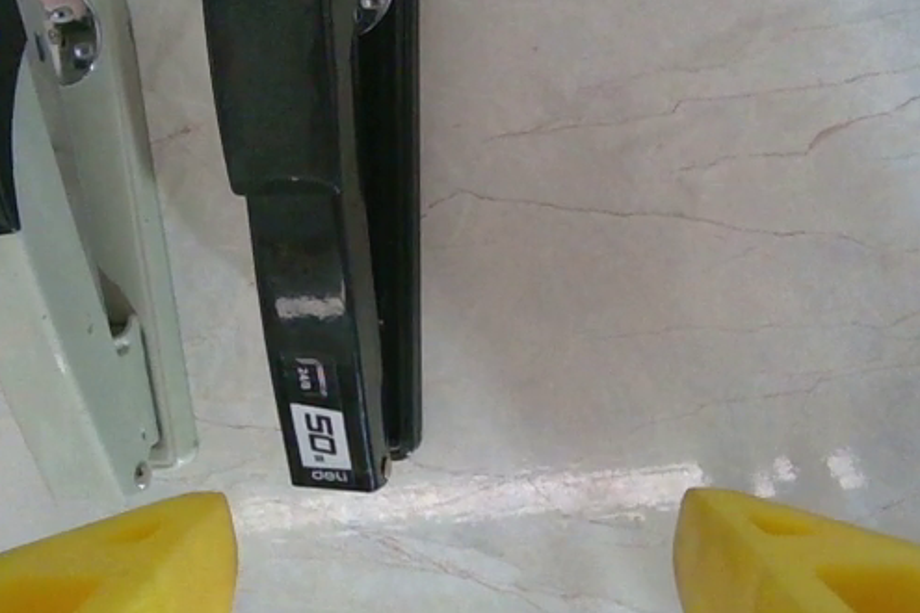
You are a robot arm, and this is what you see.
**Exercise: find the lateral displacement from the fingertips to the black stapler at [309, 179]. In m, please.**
left 0.029

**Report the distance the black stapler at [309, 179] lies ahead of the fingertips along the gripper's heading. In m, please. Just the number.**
0.078

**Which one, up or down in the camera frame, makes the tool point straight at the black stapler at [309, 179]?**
up

